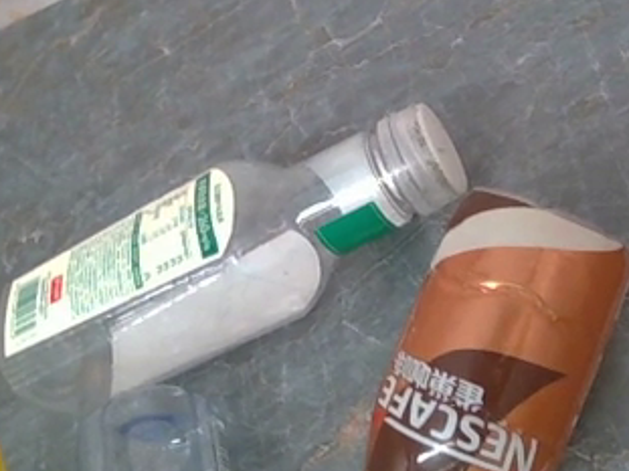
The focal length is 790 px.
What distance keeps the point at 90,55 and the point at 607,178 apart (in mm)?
396

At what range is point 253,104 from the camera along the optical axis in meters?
0.423

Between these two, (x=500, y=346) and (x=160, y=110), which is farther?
(x=160, y=110)

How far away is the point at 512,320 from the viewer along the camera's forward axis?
217 mm

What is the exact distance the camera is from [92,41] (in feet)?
1.853

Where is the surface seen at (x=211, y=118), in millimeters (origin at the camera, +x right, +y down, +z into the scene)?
(-56, -65, 440)

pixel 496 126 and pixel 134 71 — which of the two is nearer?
pixel 496 126

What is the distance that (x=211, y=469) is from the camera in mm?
307

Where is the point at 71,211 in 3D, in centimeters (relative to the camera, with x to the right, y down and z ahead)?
(-14.2, -1.5, 48.4)

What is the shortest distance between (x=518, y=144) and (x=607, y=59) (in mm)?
49

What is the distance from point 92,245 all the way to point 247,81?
0.467 feet

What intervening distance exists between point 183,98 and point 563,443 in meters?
0.314

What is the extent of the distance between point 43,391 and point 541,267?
0.225m

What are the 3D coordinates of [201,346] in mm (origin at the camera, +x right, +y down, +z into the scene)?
(-45, 45, 331)

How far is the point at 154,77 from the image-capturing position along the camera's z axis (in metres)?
0.495

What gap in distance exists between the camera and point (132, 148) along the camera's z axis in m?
0.474

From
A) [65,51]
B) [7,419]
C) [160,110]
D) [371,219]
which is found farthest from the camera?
[65,51]

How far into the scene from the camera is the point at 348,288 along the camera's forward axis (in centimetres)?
33.2

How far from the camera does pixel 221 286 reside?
30.3 centimetres

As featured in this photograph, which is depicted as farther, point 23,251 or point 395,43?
point 23,251

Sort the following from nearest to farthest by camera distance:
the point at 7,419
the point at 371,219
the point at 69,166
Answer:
1. the point at 371,219
2. the point at 7,419
3. the point at 69,166

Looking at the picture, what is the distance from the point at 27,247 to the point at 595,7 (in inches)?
13.99

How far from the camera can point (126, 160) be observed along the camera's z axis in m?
0.472
